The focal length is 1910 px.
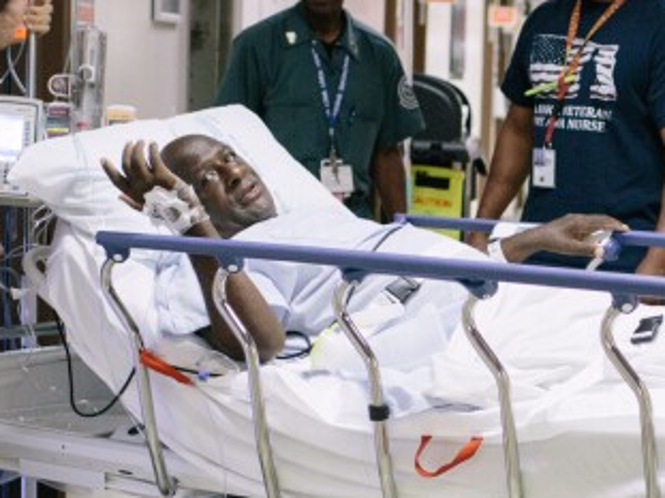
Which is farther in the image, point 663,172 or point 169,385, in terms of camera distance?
point 663,172

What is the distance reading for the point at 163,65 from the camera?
17.8ft

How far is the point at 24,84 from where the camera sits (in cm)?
433

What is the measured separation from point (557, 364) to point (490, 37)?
565 inches

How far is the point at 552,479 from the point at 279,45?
244 centimetres

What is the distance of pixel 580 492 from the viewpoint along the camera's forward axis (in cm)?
286

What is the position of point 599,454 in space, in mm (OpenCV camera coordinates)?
(399, 306, 2830)

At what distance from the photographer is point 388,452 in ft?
9.83

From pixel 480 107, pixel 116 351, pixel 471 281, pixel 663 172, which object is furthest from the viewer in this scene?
pixel 480 107

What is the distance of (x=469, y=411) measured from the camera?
9.71 feet

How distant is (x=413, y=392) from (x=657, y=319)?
424 millimetres

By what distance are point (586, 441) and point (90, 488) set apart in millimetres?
1045

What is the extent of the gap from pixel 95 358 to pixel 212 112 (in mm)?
742

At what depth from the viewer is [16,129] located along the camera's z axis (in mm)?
3663

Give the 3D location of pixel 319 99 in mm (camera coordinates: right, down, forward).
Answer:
(-32, -394, 5086)

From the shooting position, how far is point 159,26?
5388mm

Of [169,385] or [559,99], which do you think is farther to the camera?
[559,99]

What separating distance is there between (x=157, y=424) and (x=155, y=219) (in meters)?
0.37

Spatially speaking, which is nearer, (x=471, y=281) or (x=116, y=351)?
(x=471, y=281)

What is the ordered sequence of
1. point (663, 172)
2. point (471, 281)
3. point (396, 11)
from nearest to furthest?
1. point (471, 281)
2. point (663, 172)
3. point (396, 11)

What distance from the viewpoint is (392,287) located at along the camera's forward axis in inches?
139

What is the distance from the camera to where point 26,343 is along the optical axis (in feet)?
14.3

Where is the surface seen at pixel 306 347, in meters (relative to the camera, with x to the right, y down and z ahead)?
(-0.05, 0.18, 3.43)
